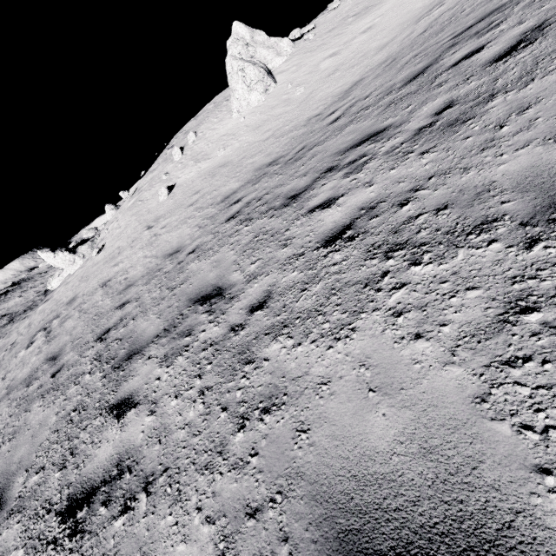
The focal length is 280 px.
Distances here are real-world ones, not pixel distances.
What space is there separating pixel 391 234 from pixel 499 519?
2331 mm

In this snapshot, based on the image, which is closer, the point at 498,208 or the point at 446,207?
the point at 498,208

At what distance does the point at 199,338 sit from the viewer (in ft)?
12.8

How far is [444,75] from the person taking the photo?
526 centimetres

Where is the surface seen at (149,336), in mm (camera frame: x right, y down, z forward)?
(-2243, 1027, 4867)

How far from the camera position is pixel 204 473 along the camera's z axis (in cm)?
227

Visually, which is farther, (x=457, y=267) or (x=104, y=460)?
(x=104, y=460)

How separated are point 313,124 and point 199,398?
9.12 metres

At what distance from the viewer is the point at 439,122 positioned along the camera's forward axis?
4.10m

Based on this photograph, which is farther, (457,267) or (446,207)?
(446,207)

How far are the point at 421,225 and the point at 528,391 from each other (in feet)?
5.75

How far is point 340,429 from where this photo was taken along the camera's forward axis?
1863mm

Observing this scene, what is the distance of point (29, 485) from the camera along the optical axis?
3668 mm

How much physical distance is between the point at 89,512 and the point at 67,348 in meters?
5.77

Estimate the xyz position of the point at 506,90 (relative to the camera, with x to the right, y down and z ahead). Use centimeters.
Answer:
(294, -240, 357)

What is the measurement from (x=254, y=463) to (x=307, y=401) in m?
0.58

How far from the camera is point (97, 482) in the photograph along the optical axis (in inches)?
117

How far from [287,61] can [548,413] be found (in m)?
19.1

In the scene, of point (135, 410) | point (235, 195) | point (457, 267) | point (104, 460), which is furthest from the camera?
point (235, 195)

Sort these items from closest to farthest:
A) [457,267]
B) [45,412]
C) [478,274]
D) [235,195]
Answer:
1. [478,274]
2. [457,267]
3. [45,412]
4. [235,195]

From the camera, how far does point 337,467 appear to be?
67.6 inches

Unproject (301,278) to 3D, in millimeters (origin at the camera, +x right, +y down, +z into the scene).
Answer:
(286, 5, 3449)

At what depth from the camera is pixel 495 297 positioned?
1836 millimetres
